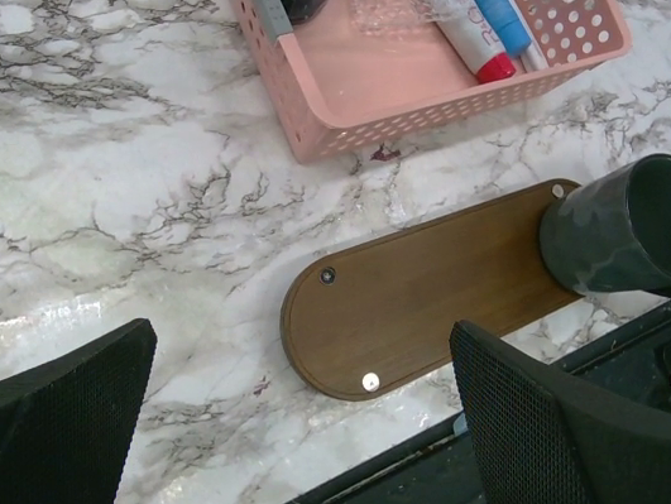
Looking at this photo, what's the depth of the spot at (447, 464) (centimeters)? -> 36.5 centimeters
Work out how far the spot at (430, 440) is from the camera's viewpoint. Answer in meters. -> 0.365 meters
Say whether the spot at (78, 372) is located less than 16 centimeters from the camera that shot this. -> Yes
